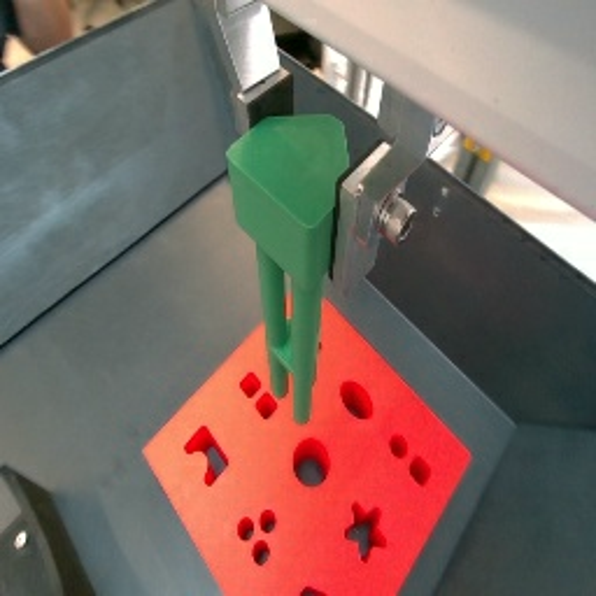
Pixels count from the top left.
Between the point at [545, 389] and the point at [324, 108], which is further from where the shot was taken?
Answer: point at [324, 108]
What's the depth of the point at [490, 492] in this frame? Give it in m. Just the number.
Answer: 0.382
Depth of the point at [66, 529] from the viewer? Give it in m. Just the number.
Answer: 0.368
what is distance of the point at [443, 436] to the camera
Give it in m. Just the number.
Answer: 0.365
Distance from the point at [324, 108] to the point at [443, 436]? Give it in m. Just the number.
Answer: 0.334
